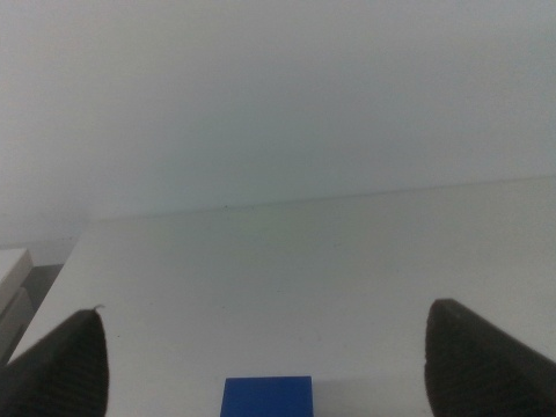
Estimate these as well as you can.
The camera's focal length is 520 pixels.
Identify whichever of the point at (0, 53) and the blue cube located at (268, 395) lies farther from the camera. I'd go with the point at (0, 53).
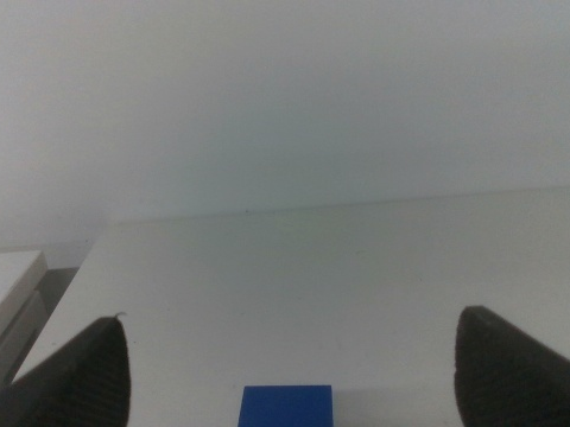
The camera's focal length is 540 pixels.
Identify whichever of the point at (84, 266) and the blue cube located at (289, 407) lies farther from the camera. I'd go with the point at (84, 266).
